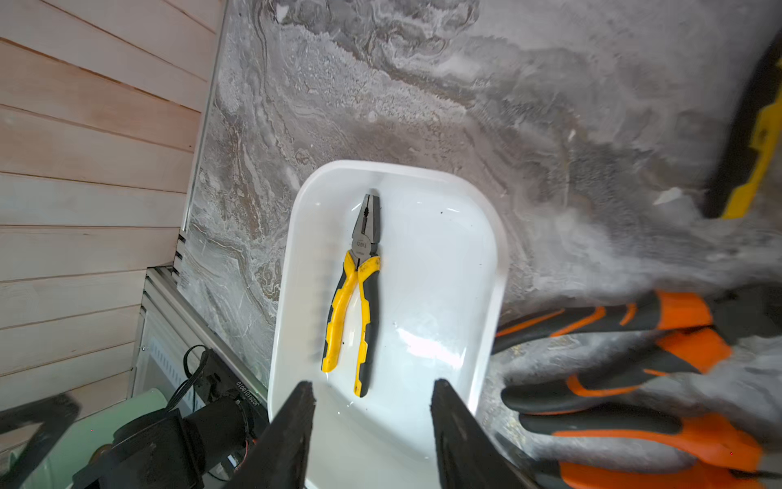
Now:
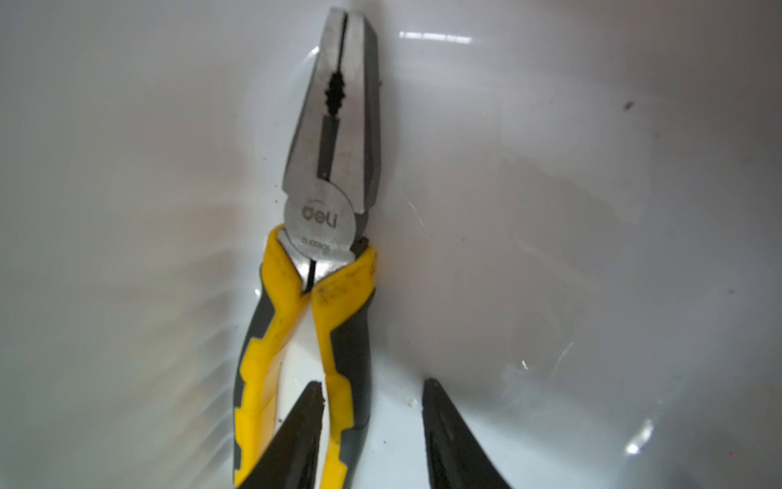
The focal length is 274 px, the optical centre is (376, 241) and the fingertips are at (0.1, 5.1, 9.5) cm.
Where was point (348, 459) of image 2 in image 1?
[368, 340]
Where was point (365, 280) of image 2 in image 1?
[374, 264]
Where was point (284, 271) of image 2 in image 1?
[351, 263]
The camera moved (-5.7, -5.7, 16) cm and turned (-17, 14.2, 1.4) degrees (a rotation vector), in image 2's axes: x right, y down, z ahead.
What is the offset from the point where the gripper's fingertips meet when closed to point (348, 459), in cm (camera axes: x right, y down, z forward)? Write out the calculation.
Match in image 1: (368, 340)
Lens distortion: small
Without the rotation = (368, 340) rotated by (17, -14.2, -1.4) degrees = (302, 257)
Parallax in y = 257 − 459 = -202 px
Pixels from centre = 257 − 241 = 16 px
Depth = (focal length × move down − pixels from centre × move ahead) / parallax = (274 × (-5.7) − 16 × 16) / (-202) = (-1561.8 − 256) / (-202) = -1817.8 / (-202) = 9.0 cm
Right of the camera ≈ -0.9 cm
Down from the camera ≈ 6.7 cm
From the fingertips = (right, down, depth) − fingertips = (-0.9, 6.7, 9.0) − (0.1, 5.1, 9.5) = (-1.0, 1.6, -0.5) cm
Between the fingers? maybe
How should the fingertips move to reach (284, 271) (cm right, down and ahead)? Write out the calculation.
Match in image 1: (351, 263)
Lens distortion: small
Without the rotation = (351, 263) rotated by (17, -14.2, -1.4) degrees = (277, 181)
Parallax in y = 181 − 271 = -90 px
Pixels from centre = 181 − 241 = -60 px
Depth = (focal length × move down − pixels from centre × move ahead) / parallax = (274 × (-5.7) − (-60) × 16) / (-90) = (-1561.8 − (-960)) / (-90) = -601.8 / (-90) = 6.7 cm
Right of the camera = (x − centre x) × depth / focal length = (284 − 376) × 6.7 / 274 = -2.2 cm
Down from the camera = (y − centre y) × depth / focal length = (271 − 241) × 6.7 / 274 = 0.7 cm
From the fingertips = (right, down, depth) − fingertips = (-2.2, 0.7, 6.7) − (0.1, 5.1, 9.5) = (-2.3, -4.4, -2.8) cm
Between the fingers? no
